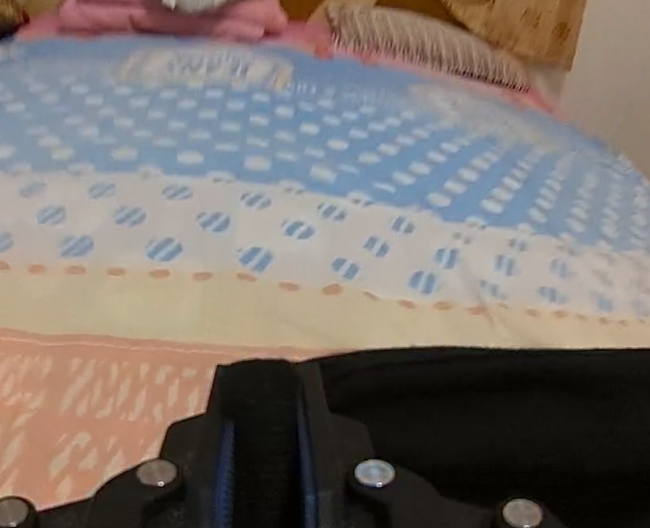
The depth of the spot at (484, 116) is 986 millimetres.
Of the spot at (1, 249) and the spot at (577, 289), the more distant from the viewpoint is the spot at (577, 289).
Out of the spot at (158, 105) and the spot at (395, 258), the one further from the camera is the spot at (158, 105).
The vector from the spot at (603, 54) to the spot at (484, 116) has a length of 1229 millimetres.
